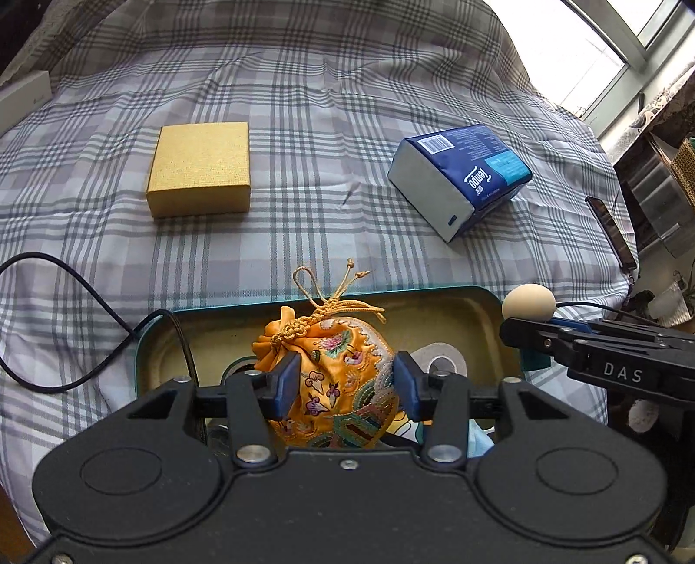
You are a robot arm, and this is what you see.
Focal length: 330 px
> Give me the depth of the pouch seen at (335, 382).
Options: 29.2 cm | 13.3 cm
13.3 cm
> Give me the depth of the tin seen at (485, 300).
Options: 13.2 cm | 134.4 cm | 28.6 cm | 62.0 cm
28.6 cm
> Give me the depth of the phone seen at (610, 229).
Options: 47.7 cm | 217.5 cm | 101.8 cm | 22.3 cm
47.7 cm
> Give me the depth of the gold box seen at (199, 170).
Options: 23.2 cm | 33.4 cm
23.2 cm
